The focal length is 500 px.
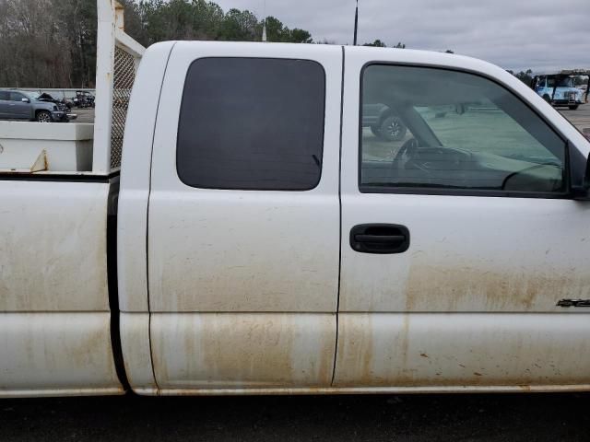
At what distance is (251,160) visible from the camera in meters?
2.18

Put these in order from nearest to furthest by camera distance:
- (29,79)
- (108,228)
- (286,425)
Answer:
(108,228) → (286,425) → (29,79)

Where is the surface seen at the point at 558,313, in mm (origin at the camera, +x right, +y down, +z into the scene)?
(1197, 421, 2271)

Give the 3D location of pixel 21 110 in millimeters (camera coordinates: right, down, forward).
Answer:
(-15157, -6160, 27688)

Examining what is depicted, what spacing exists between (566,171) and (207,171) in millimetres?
1591

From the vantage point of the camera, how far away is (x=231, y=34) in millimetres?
69812

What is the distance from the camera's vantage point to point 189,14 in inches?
2940

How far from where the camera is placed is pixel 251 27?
233 ft

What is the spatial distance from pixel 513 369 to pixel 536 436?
2.12ft

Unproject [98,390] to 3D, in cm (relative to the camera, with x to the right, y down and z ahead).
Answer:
(-90, 78, 229)

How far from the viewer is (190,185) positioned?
215 cm

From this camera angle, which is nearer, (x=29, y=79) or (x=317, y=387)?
(x=317, y=387)

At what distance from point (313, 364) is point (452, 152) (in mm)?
1190

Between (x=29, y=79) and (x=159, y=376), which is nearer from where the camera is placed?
(x=159, y=376)

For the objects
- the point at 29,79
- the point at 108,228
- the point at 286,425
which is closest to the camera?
the point at 108,228

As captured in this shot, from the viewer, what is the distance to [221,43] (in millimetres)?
2258

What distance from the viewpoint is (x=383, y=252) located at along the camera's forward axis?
2156 millimetres

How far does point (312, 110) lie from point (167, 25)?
72649 mm

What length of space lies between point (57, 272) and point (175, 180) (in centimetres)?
63

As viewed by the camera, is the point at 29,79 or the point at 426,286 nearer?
the point at 426,286

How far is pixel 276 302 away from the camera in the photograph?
218cm

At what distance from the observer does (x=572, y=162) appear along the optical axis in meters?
2.24

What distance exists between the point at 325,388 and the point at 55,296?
1.28m
